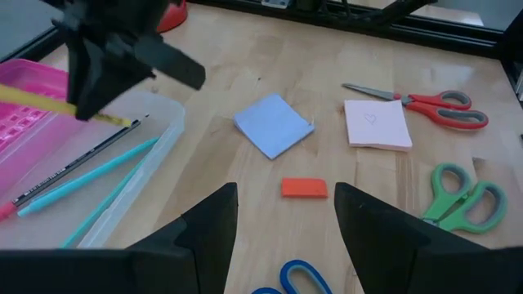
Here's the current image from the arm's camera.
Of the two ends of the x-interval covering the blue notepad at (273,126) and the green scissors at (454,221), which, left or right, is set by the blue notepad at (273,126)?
left
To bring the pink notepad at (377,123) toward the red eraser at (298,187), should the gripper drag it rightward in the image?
no
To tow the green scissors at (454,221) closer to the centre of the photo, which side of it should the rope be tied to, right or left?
left
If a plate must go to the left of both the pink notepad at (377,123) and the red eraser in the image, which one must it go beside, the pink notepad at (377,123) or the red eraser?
the red eraser
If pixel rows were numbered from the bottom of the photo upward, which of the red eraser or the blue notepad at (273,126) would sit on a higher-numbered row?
the blue notepad
